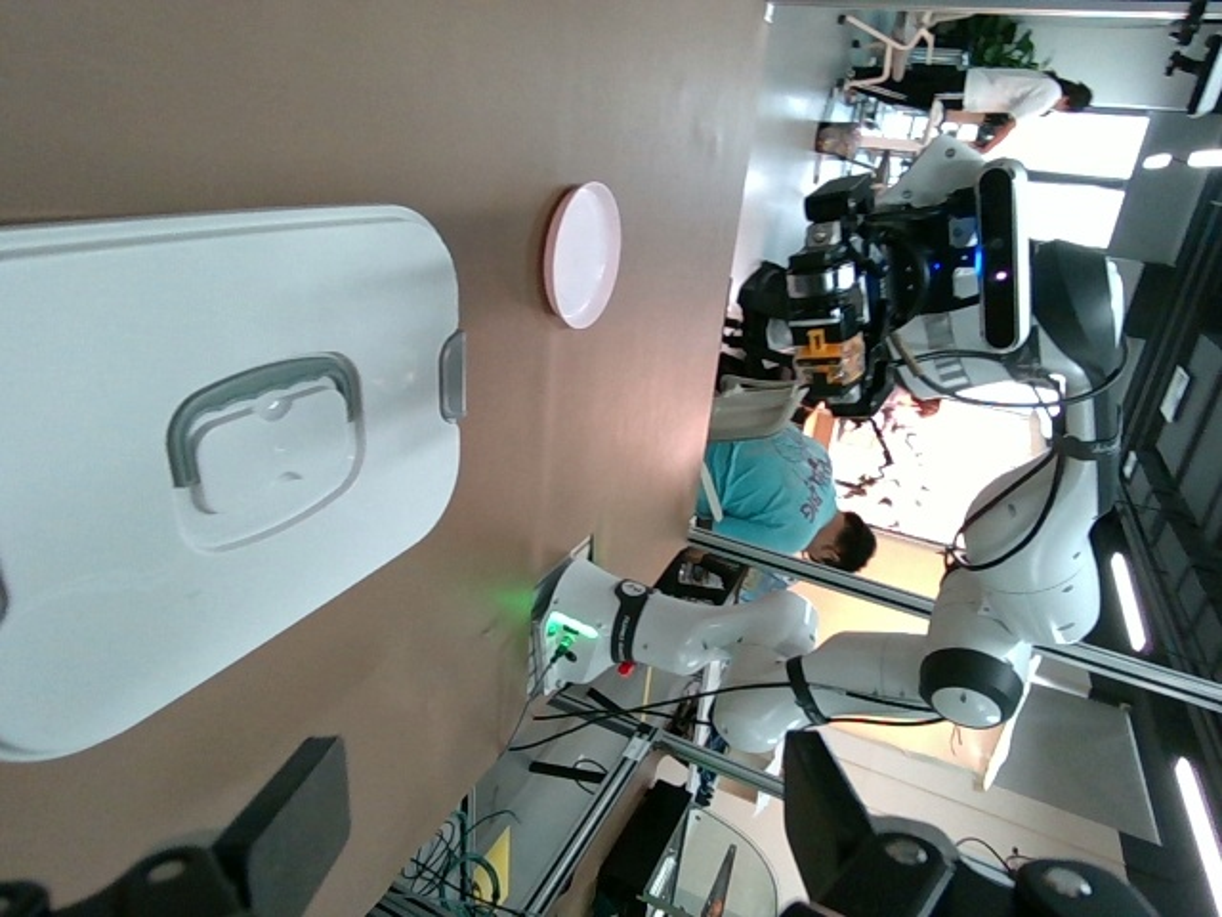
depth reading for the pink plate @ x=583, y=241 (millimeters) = 928
